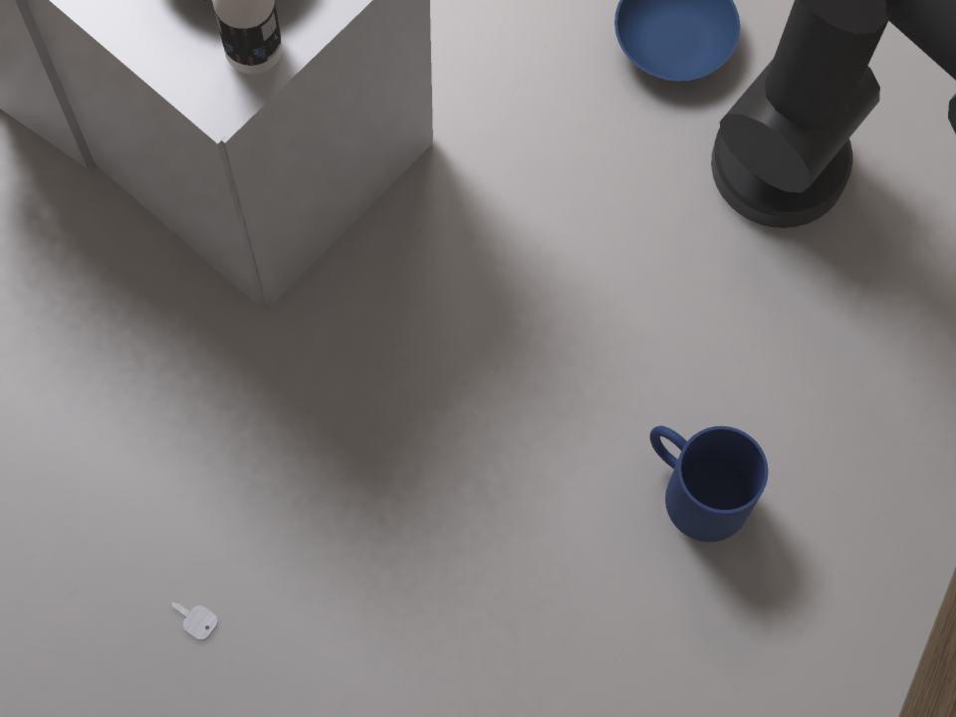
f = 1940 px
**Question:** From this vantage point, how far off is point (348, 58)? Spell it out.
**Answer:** one hundred sixty-four centimetres

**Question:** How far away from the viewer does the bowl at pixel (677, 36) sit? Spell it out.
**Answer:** two hundred one centimetres

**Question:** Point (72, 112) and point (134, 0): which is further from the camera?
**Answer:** point (72, 112)

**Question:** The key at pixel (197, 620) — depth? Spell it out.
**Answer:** one hundred eighty-one centimetres

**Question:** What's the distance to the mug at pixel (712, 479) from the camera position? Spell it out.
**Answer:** one hundred eighty-six centimetres

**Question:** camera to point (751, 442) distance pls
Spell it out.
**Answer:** one hundred seventy-six centimetres

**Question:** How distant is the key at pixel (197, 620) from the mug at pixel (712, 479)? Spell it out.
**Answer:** fifty centimetres

